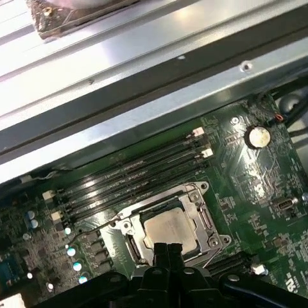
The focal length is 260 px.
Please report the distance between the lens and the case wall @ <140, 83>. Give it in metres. 0.096 m.
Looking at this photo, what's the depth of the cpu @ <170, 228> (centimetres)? 23.5 cm.
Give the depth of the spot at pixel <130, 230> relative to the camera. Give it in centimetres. 23.9 cm.
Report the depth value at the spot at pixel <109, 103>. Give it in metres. 0.096 m.
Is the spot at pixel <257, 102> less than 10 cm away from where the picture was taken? No.
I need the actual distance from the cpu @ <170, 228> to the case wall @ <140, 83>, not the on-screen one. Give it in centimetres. 16.9 cm.
